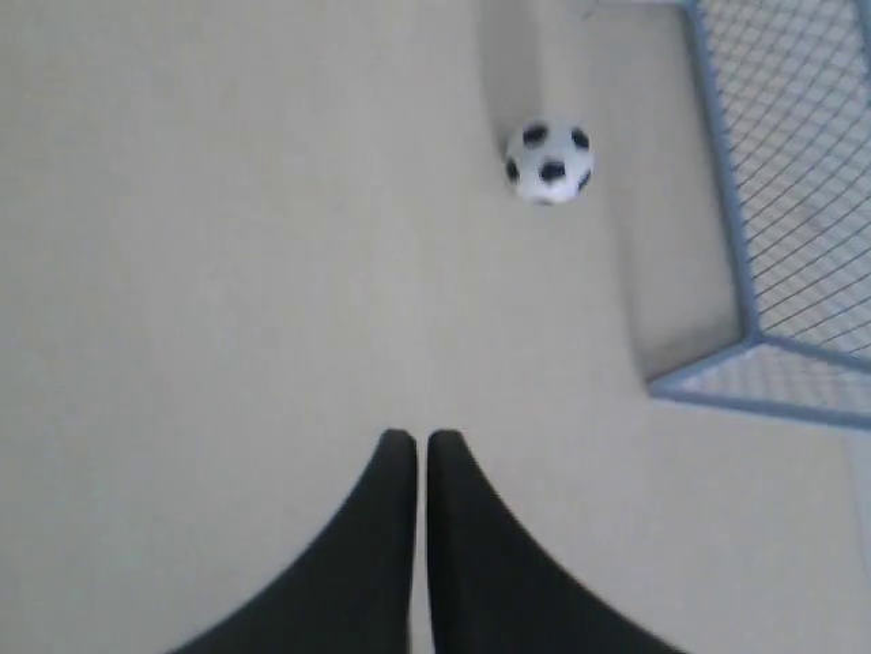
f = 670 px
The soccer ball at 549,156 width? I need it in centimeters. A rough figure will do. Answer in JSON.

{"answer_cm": 4}

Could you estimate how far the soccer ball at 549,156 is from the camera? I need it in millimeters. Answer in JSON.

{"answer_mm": 285}

